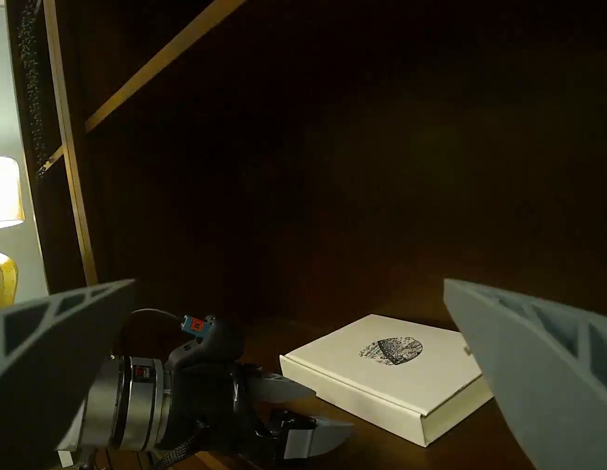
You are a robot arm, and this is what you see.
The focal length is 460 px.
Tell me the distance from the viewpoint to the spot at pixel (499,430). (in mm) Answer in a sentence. The spot at pixel (499,430) is at a depth of 402 millimeters.
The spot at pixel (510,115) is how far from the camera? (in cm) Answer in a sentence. The spot at pixel (510,115) has a depth from the camera of 45.3 centimeters.
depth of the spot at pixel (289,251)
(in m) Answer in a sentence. The camera sees the spot at pixel (289,251) at a depth of 0.807 meters.
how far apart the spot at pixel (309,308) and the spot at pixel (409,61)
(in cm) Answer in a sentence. The actual distance between the spot at pixel (309,308) and the spot at pixel (409,61) is close to 44.6 centimeters.
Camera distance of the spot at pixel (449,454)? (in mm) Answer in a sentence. Relative to the camera, the spot at pixel (449,454) sits at a depth of 386 millimeters.
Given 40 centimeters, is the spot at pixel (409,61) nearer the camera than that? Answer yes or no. no
